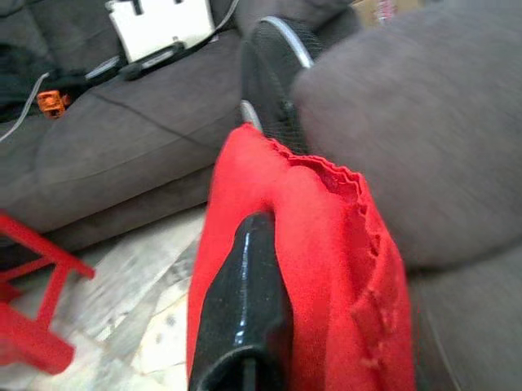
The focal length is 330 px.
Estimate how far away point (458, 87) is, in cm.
27.2
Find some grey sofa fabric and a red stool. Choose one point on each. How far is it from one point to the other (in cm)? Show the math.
Grey sofa fabric: at (136, 136), depth ≈ 83.6 cm
Red stool: at (28, 341), depth ≈ 79.8 cm
Offset across the image ≈ 55.9 cm
Depth offset = 83.6 - 79.8 = 3.8 cm
Distance = sqrt(offset across the image^2 + depth offset^2) = sqrt(55.9^2 + 3.8^2) = 56.0 cm
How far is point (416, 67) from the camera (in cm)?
29.1
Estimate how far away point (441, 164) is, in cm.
26.1
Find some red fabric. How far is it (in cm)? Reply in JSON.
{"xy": [338, 254], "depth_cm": 6.6}
